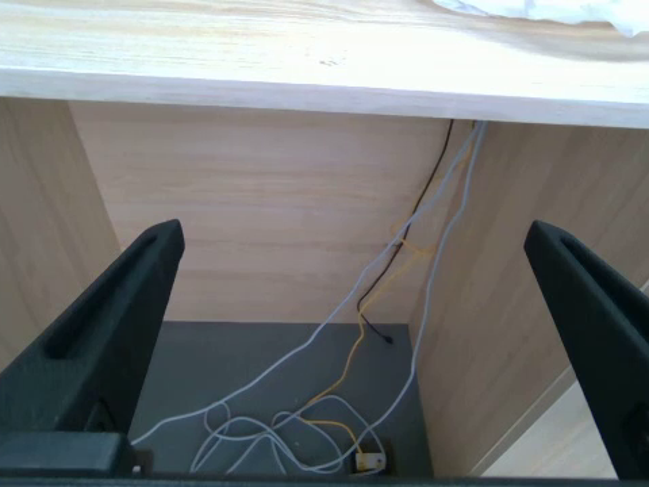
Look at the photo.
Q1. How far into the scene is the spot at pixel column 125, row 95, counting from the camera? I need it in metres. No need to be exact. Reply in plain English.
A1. That's 0.29 metres.

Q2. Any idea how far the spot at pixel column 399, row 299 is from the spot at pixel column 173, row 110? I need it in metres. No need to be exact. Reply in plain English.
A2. It comes to 0.71 metres.

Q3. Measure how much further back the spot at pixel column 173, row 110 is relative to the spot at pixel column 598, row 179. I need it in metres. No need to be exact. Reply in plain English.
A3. 0.26 metres more distance.

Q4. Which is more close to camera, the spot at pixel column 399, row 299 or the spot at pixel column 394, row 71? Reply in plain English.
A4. Looks like the spot at pixel column 394, row 71.

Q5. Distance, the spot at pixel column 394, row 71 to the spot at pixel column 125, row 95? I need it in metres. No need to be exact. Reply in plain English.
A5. It's about 0.18 metres.

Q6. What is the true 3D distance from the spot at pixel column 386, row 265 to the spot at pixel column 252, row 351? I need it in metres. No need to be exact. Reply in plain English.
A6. About 0.41 metres.

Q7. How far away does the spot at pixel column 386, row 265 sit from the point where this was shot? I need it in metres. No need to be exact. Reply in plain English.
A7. The spot at pixel column 386, row 265 sits about 1.06 metres away.

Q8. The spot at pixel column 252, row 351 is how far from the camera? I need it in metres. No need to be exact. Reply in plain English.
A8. Approximately 1.15 metres.

